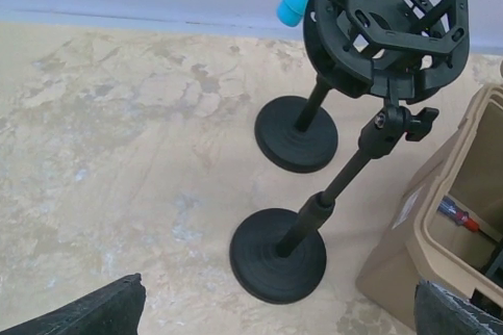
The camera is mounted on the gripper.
Input: Is my hand nearer to the short stand at [295, 129] or to the black shock-mount stand at [276, 247]?
Output: the black shock-mount stand
